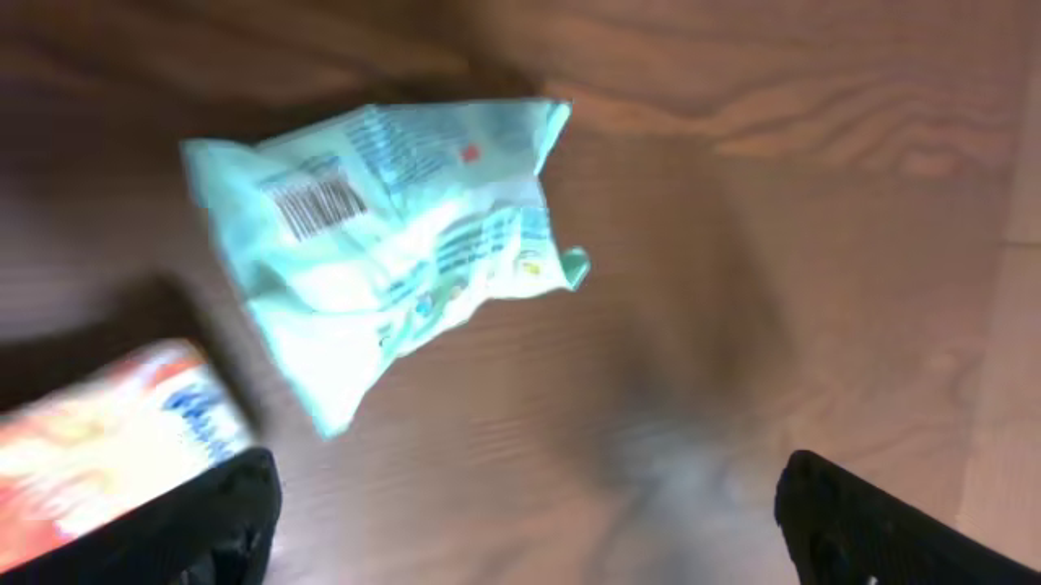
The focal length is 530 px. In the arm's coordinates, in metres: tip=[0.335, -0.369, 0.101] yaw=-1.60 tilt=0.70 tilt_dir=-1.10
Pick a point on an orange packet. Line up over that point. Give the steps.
Orange packet: pixel (98, 447)
Spot straight below the gripper: (370, 378)
Offset right in the image ≈ -0.065 m
Offset up in the image ≈ -0.010 m
Image right, in the arm's axes = (cos(yaw), sin(yaw)) = (cos(-1.60), sin(-1.60)) = (-0.029, -1.000)
Image up, in the arm's axes = (-sin(yaw), cos(yaw)) = (1.000, -0.029)
Move = offset right × image right + offset up × image up = -0.065 × (-0.029, -1.000) + (-0.010) × (1.000, -0.029) = (-0.008, 0.065) m
Goal = tip + move = (0.335, -0.369) + (-0.008, 0.065) = (0.327, -0.304) m
Length of the move = √((-0.008)² + 0.065²) = 0.065 m
Lined up before the move (within 0.02 m)? 0.065 ≥ 0.02, so no
